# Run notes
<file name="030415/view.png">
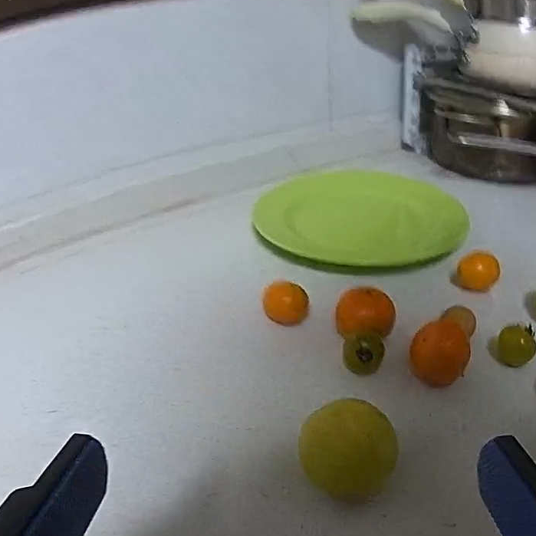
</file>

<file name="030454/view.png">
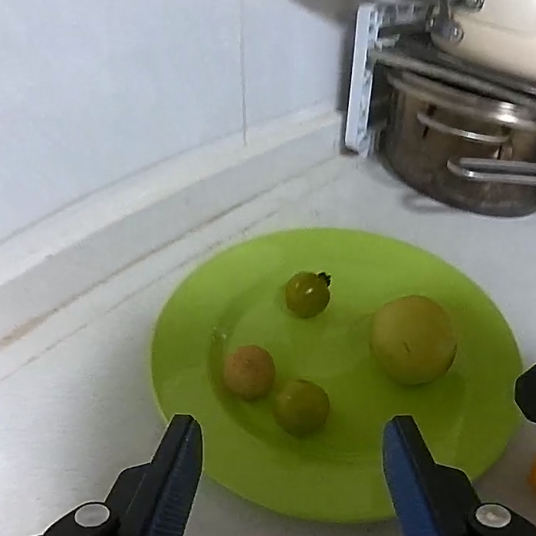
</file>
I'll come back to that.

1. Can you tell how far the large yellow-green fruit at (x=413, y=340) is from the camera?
24.2cm
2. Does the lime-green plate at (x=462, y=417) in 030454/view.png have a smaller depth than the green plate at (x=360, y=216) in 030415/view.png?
Yes
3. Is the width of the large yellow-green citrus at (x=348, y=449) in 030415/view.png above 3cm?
Yes
